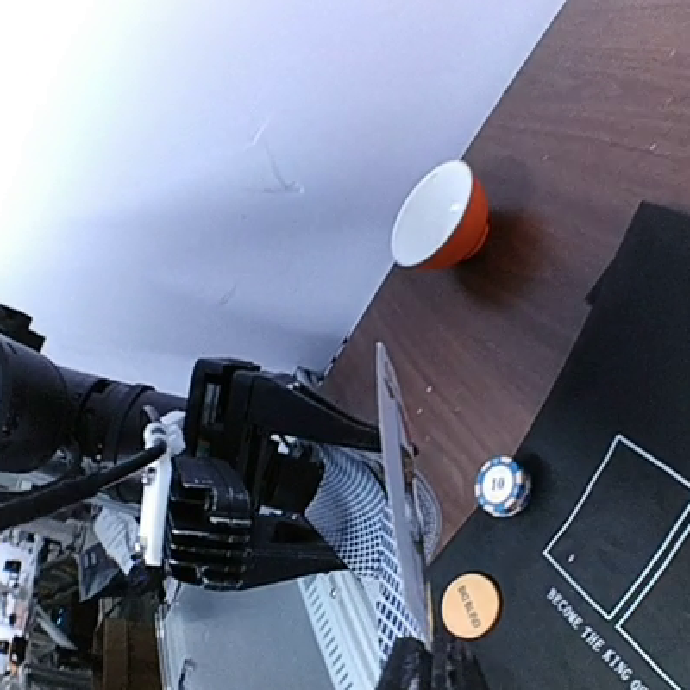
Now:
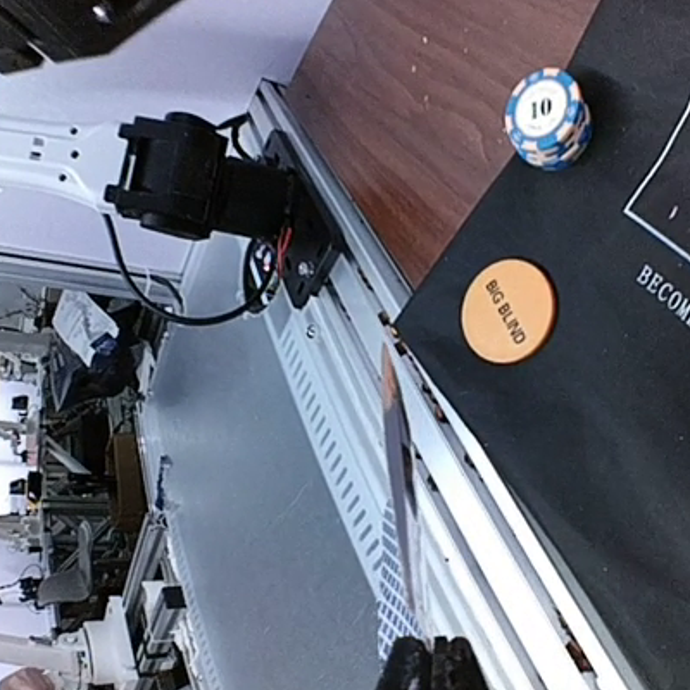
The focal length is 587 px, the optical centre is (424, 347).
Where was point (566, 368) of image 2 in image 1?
[503, 644]
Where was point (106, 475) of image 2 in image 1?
[92, 653]
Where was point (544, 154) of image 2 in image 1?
[498, 512]
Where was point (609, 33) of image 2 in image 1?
[548, 427]
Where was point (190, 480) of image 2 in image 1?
[212, 682]
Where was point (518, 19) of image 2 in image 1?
[493, 395]
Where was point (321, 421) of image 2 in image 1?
[338, 657]
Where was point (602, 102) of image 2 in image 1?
[538, 476]
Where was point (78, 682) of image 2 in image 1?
out of view
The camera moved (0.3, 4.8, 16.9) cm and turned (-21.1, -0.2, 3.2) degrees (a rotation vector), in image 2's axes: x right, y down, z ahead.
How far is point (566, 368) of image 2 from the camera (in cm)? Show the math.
Same point in image 1: (503, 644)
Lens distortion: too large to triangulate
Depth by eye: about 24.7 cm
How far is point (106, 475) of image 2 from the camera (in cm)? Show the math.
Same point in image 1: (92, 653)
Lens distortion: too large to triangulate
Depth by eye: about 305.3 cm
